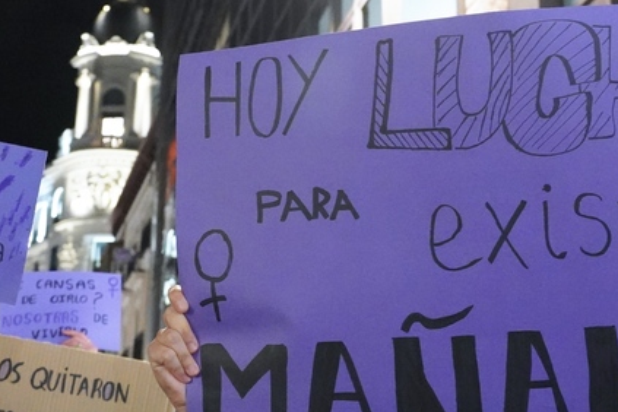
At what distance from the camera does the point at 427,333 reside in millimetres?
1990

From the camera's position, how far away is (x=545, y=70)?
2092 millimetres

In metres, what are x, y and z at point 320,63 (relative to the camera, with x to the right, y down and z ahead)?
(0.02, -0.27, 2.16)

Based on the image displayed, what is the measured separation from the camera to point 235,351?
2057 mm

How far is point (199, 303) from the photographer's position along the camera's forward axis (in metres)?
2.08

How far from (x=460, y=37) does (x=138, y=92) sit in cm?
7240

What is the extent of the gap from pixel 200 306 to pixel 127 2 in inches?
3047

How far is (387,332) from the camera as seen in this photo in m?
2.01

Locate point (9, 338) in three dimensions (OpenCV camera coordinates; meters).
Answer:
(-1.02, 0.45, 3.73)

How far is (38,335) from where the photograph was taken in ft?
17.4

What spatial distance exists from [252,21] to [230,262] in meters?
22.7

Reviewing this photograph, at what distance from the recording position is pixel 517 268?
199 cm

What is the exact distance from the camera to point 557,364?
1.93 meters

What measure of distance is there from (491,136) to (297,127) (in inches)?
14.5

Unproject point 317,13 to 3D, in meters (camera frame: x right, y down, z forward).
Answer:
(0.13, -3.00, 17.58)

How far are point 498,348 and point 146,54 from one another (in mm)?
74178

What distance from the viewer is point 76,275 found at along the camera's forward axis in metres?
5.34

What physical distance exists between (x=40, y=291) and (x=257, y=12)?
743 inches
